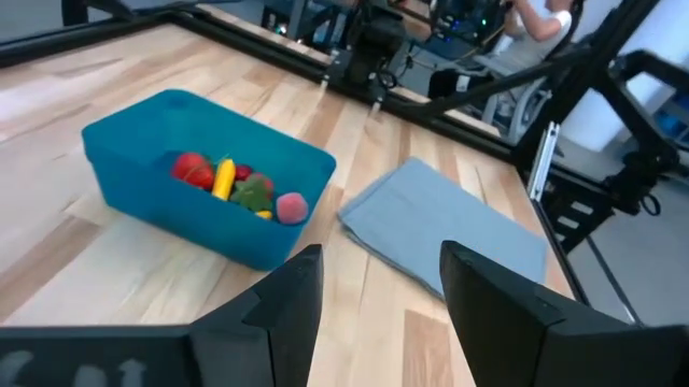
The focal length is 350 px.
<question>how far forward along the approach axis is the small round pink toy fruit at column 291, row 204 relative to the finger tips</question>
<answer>8.6 in or so.</answer>
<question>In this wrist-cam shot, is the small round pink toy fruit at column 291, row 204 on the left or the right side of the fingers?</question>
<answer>Left for the small round pink toy fruit at column 291, row 204.</answer>
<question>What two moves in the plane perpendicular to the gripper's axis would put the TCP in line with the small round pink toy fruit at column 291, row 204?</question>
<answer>The alignment correction needed for the small round pink toy fruit at column 291, row 204 in the tool frame is 2.6 in left and 2.6 in down.</answer>
